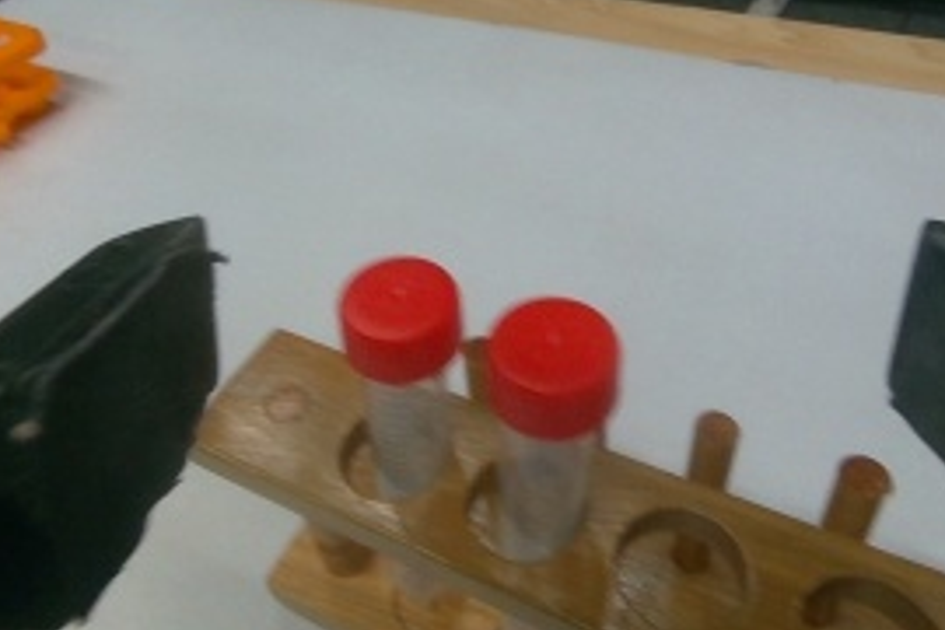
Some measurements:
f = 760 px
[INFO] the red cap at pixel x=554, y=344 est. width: 1.8 centimetres
